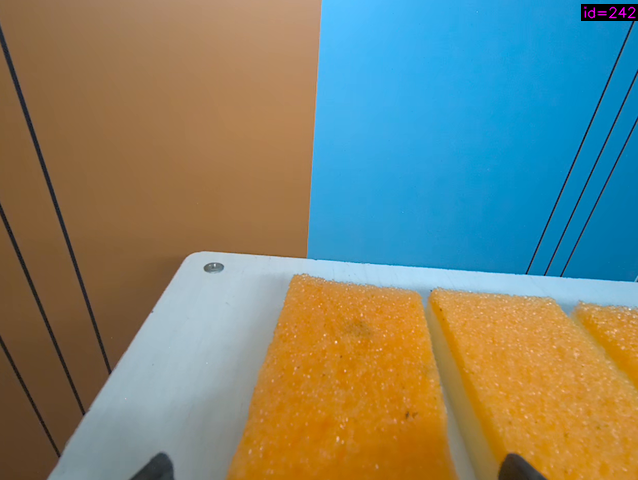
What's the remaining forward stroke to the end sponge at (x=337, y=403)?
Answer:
2.6 centimeters forward.
